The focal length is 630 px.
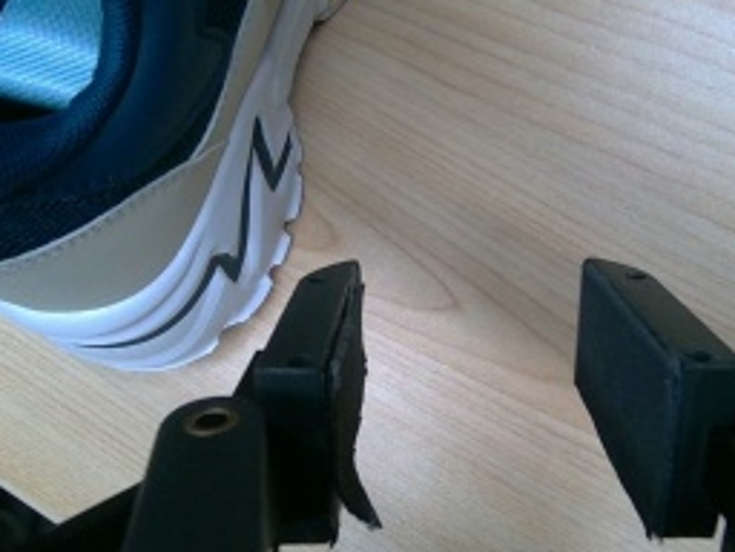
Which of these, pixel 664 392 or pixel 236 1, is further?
pixel 236 1

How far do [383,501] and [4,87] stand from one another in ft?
0.448

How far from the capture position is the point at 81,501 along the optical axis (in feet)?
0.656

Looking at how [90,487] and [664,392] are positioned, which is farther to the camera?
[90,487]

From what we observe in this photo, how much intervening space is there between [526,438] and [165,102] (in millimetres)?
123

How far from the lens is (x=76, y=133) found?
0.364 feet

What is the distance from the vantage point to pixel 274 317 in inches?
7.35

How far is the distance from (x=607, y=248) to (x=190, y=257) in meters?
0.108

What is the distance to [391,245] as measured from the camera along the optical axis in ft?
0.588

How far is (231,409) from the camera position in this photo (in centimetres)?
7.4

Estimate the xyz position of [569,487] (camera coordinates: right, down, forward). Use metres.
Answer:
(0.055, 0.058, 0.167)

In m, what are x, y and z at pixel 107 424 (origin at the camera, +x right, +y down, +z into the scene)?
(-0.079, 0.045, 0.199)

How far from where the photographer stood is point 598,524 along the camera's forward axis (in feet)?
0.540

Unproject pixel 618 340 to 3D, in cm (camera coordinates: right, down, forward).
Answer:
(3.5, 0.9, 8.5)

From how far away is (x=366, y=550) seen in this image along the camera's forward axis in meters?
0.179

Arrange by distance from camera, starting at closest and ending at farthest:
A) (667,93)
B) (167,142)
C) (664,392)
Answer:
(664,392), (167,142), (667,93)

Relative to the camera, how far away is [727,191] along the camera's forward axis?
0.520 ft

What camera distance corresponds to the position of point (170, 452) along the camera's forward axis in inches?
2.64

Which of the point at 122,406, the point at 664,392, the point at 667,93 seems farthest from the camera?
the point at 122,406

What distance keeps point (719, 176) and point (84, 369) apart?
0.194 metres

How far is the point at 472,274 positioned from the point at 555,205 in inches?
1.18

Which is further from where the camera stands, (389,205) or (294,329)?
(389,205)

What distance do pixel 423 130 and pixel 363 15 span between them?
3.9 cm
